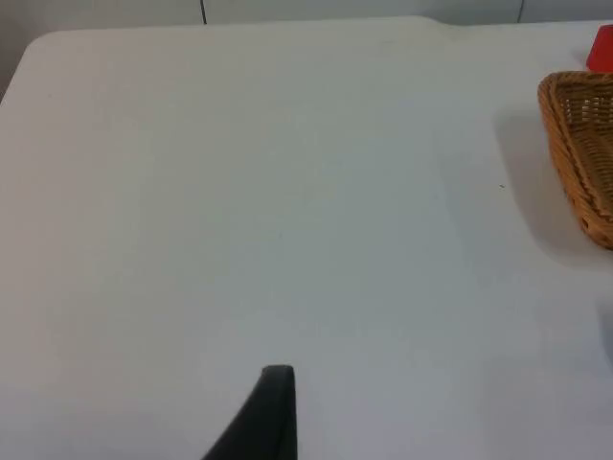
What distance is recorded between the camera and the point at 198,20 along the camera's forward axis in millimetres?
730

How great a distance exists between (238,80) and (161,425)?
39.8 centimetres

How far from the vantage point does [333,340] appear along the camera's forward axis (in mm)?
441

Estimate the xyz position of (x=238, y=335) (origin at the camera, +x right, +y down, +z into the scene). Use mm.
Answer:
(-54, 72, 444)

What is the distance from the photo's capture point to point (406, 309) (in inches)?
18.08

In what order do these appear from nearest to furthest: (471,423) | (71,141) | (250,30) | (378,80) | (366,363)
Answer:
(471,423)
(366,363)
(71,141)
(378,80)
(250,30)

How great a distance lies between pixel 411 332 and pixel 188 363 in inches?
6.60

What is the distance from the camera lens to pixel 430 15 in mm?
746

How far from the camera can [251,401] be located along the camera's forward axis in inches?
3.77

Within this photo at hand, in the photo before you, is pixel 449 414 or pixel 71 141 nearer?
pixel 449 414

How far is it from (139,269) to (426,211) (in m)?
0.253

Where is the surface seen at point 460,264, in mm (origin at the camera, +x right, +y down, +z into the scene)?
(124, 20, 487)

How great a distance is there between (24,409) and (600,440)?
388 mm

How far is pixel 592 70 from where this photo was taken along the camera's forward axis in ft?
2.149

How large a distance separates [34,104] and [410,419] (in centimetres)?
50.2

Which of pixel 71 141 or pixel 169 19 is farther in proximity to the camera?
pixel 169 19

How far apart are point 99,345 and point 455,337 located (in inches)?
10.46

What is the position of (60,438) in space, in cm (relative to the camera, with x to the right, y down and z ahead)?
(-16.6, 13.1, 39.4)

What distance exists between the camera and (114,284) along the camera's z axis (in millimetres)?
476

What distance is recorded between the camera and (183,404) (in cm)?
40.9

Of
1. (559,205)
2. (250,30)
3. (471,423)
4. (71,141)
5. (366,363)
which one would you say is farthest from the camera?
(250,30)

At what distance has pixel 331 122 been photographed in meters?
0.608

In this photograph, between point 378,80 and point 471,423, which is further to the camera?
point 378,80
